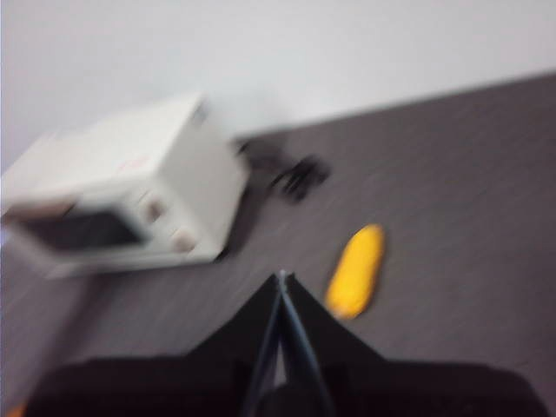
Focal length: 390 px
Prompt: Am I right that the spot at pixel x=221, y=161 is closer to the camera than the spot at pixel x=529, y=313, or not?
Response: No

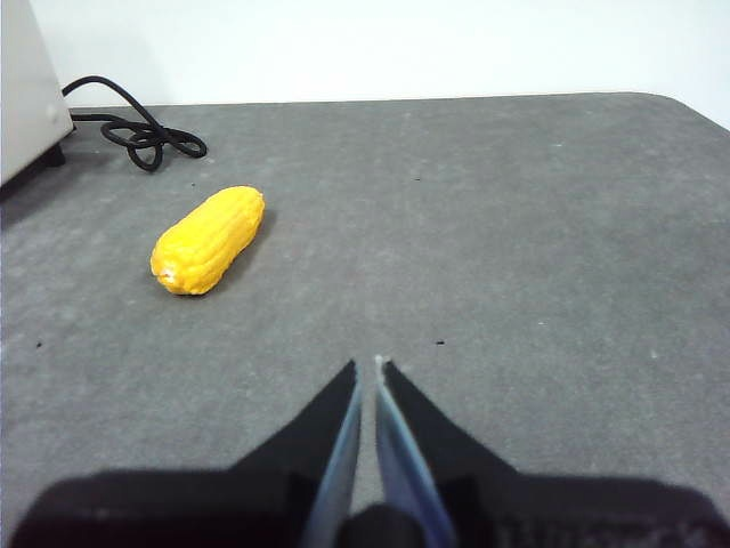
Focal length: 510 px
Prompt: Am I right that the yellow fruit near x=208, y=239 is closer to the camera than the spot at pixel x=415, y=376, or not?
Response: No

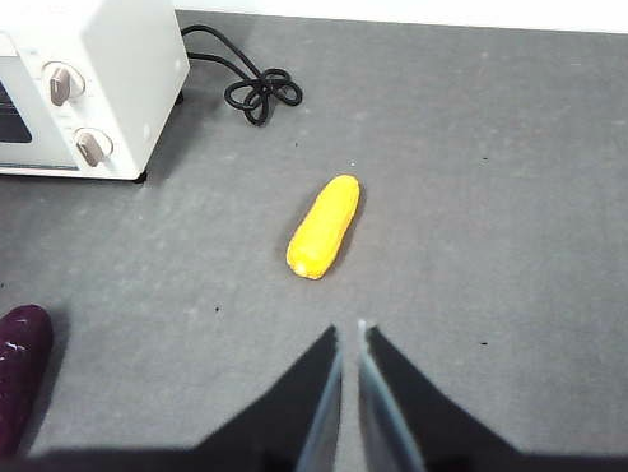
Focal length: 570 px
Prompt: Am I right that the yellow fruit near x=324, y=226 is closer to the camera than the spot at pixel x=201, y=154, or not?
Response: Yes

